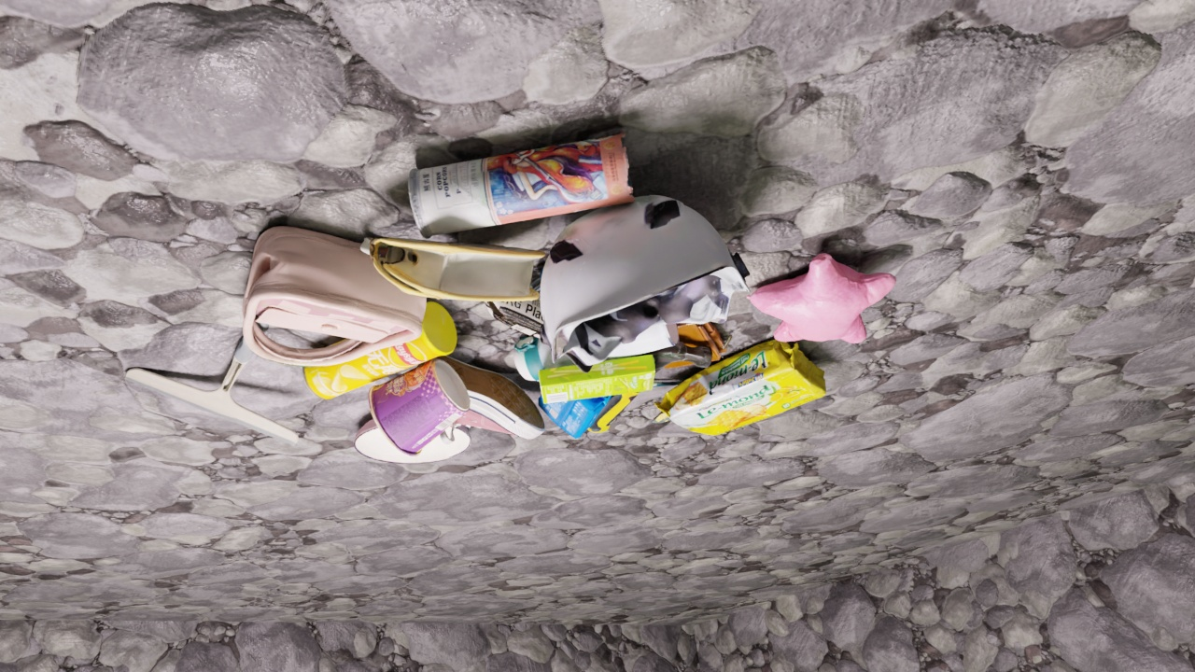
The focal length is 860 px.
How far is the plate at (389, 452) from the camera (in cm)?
143.1
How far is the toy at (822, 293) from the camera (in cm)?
112.3
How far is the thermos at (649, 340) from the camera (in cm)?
116.9
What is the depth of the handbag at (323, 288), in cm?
101.8
